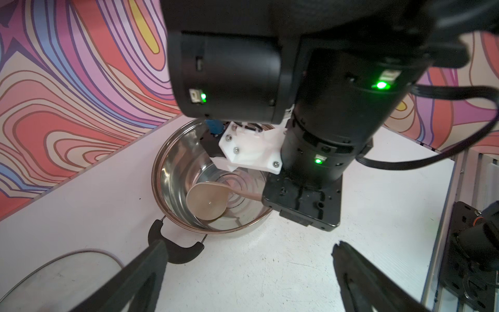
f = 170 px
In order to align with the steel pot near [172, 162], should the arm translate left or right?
left

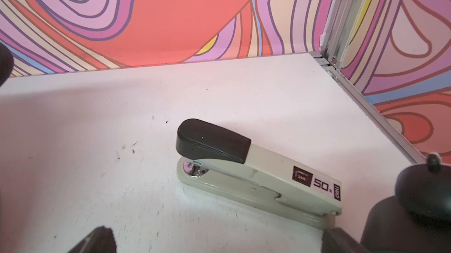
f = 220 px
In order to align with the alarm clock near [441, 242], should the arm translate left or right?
right

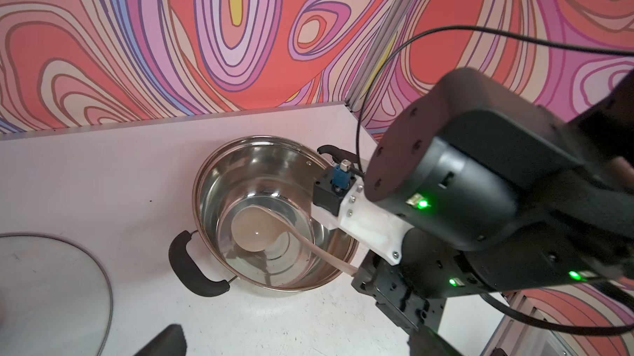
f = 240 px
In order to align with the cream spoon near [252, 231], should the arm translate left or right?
left

